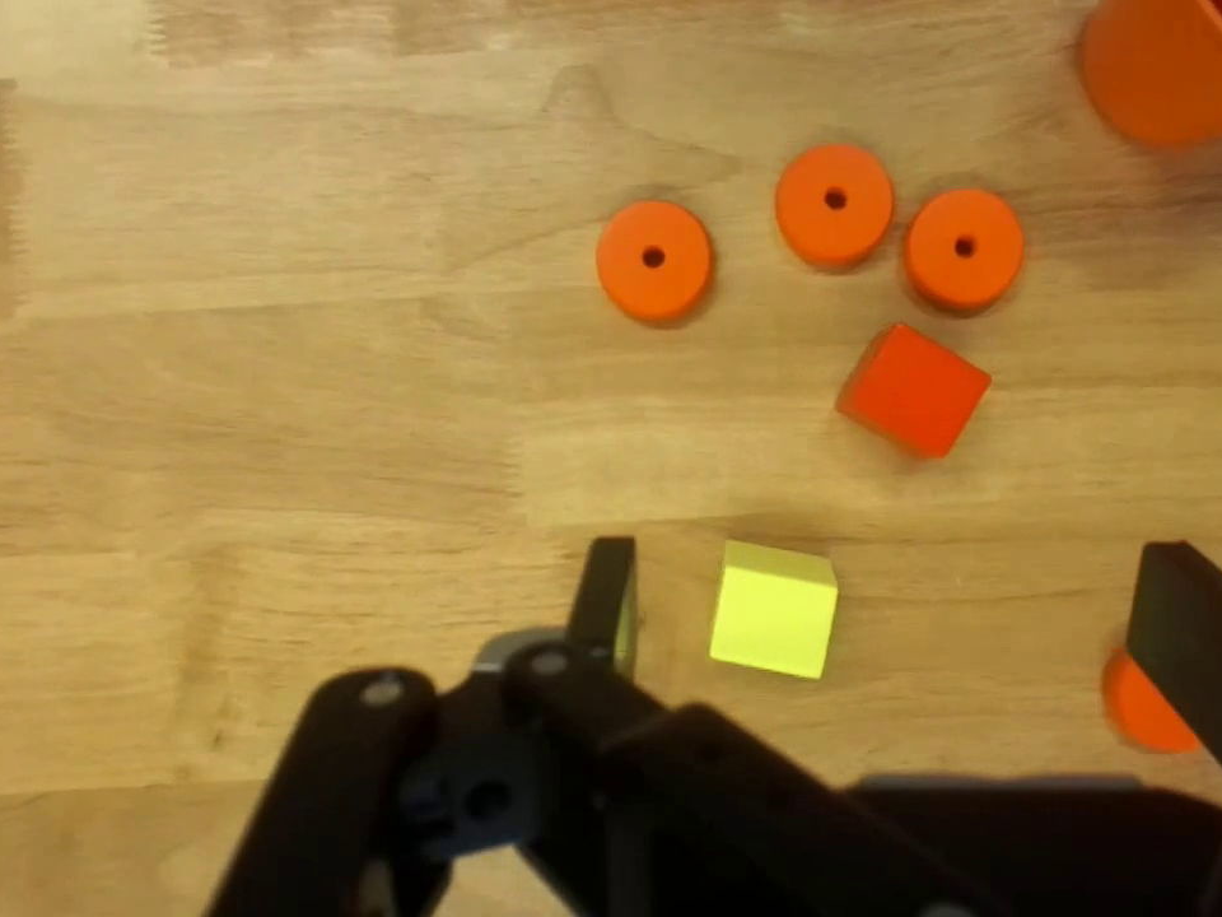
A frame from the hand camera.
Please work out how wide the yellow cube seen at (774, 618) is. Use inches. 1.4 inches
What's the camera's distance to the red cube seen at (918, 391) (inches)? 10.5 inches
Give your best guess for how wide the red cube seen at (918, 391) is. Use inches. 1.4 inches
What is the depth value of the yellow cube seen at (774, 618) (inches)? 10.8 inches
